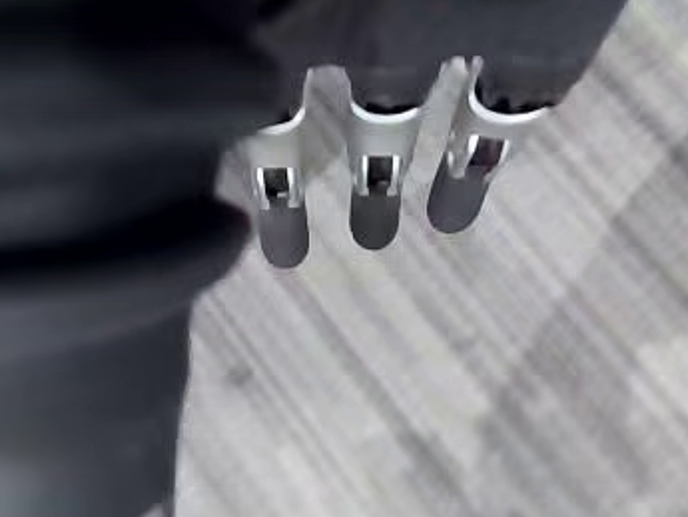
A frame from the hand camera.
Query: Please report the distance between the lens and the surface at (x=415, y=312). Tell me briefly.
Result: Roughly 0.652 meters.
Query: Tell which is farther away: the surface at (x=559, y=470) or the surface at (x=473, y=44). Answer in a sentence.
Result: The surface at (x=559, y=470) is deeper.
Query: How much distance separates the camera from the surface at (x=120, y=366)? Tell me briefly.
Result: About 0.065 meters from the camera.
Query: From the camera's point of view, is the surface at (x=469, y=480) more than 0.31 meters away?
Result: yes
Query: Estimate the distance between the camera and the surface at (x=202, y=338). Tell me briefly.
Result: Roughly 0.771 meters.
